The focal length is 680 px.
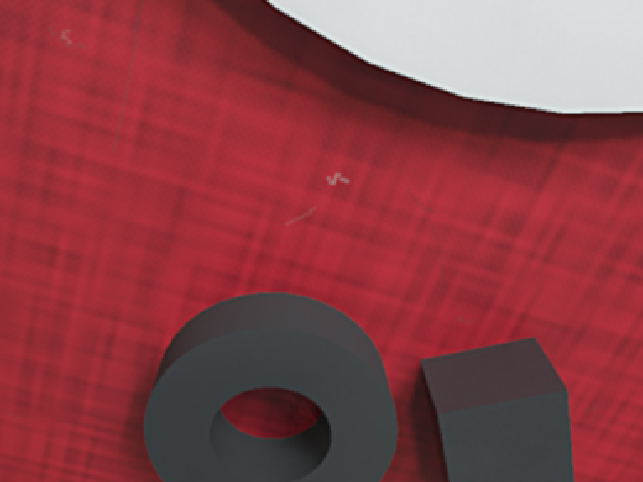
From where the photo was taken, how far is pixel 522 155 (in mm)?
167

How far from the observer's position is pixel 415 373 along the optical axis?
19.0 cm

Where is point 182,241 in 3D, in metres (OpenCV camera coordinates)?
(-0.036, 0.000, 0.171)

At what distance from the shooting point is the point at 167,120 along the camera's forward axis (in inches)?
6.28

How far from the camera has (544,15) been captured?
142mm

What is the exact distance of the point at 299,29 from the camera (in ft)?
0.50

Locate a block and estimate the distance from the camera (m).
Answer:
(502, 442), 0.170 m

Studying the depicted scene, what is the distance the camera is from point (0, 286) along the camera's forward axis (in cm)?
17.4

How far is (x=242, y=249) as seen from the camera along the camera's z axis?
0.17 m

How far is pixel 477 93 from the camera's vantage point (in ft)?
0.48

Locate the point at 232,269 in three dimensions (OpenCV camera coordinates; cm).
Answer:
(-2.3, 0.7, 17.5)

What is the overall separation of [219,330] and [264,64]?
0.207 feet
